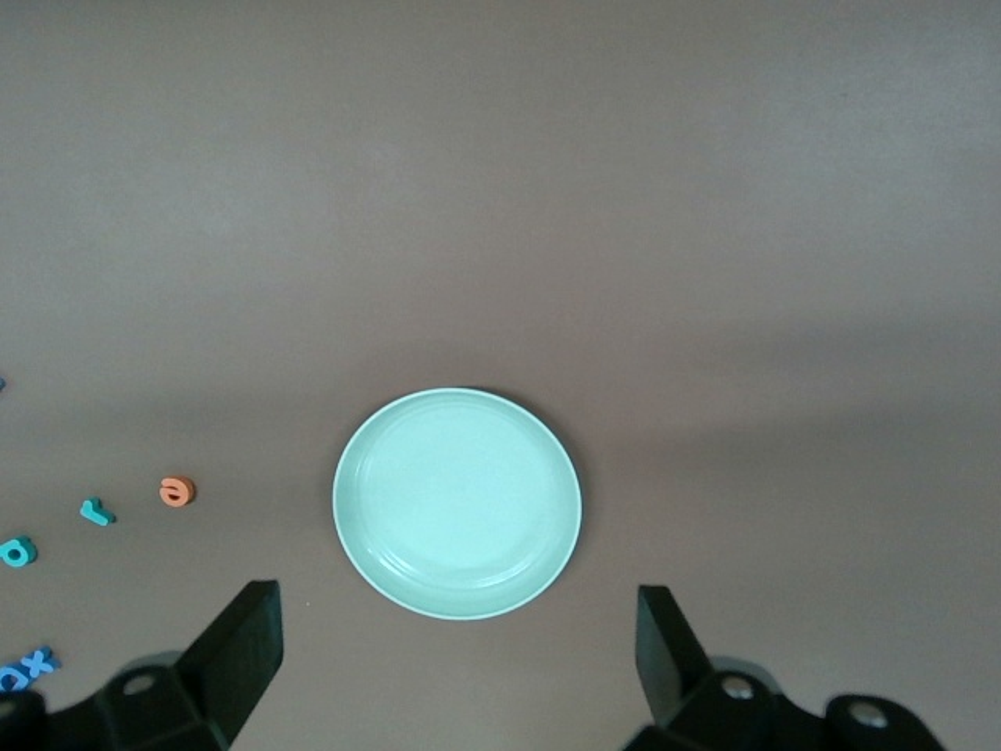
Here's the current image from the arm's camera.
Along the camera's viewing axis, the green plate at 459,503 is 0.501 m out.
